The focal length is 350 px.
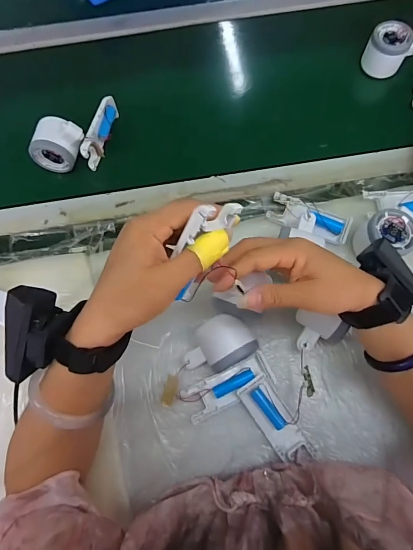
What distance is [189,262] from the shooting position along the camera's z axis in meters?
0.250

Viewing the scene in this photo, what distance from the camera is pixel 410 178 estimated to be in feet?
1.562

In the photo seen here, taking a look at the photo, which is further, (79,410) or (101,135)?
(101,135)

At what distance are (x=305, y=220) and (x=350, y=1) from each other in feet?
1.512

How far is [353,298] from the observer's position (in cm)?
30.0

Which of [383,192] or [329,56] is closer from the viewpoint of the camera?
[383,192]

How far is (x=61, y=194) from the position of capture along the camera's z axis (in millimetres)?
548

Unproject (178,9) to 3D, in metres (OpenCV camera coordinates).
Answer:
(-0.050, -0.472, 0.616)

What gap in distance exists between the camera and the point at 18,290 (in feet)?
0.864

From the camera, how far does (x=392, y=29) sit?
511mm

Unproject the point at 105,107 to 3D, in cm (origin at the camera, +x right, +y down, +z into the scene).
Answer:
(-14.6, -24.2, 50.1)

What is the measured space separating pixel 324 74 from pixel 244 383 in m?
0.617

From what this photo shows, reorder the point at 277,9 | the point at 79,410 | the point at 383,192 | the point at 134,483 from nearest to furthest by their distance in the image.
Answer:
the point at 79,410 < the point at 134,483 < the point at 383,192 < the point at 277,9

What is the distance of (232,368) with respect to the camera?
415mm

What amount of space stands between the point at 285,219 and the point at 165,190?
0.172 meters

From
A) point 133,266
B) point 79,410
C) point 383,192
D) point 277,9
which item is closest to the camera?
point 133,266

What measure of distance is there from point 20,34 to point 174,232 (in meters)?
0.583

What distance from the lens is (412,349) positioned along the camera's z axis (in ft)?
1.045

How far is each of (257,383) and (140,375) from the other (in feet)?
0.454

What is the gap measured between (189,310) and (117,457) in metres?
0.181

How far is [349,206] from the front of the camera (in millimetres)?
466

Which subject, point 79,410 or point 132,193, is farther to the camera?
point 132,193

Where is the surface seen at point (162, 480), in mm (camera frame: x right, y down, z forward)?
(-48, 225, 379)
